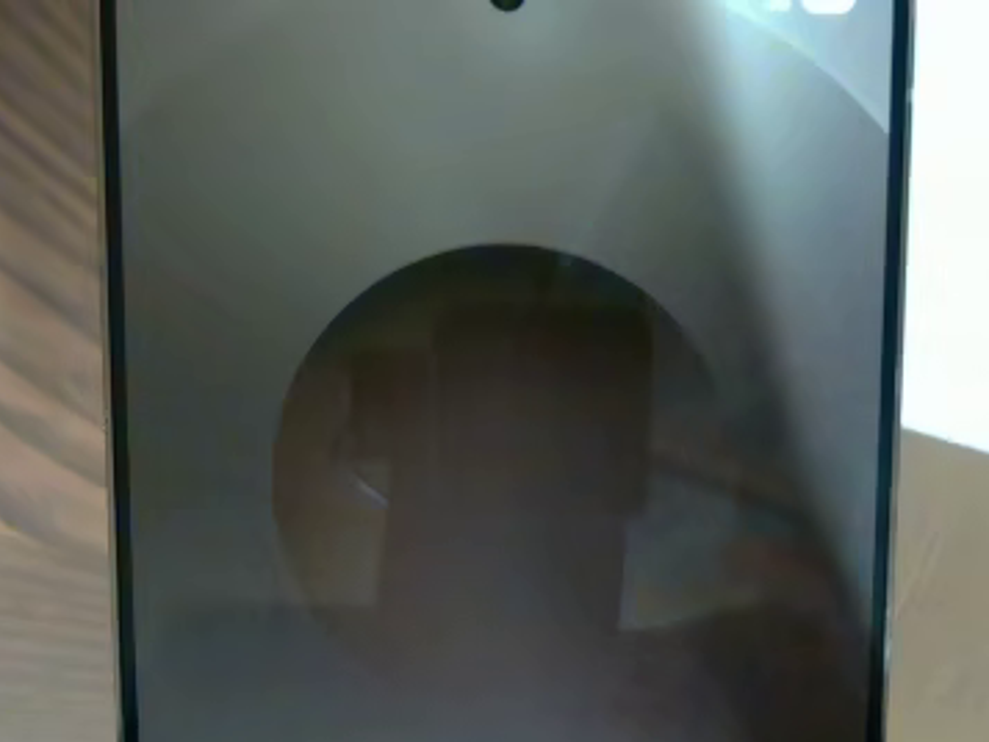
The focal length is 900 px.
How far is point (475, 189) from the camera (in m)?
0.08
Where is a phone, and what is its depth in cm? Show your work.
Location: (508, 253)
Edges: (114, 498), (890, 498)
Size in the image = 890 − 114 = 776 px
True size ≈ 7.6 cm
Depth = focal length × true size / size in the image = 900 × 7.6 / 776 = 8.8 cm
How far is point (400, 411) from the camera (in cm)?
8.6
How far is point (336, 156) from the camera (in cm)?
8.1
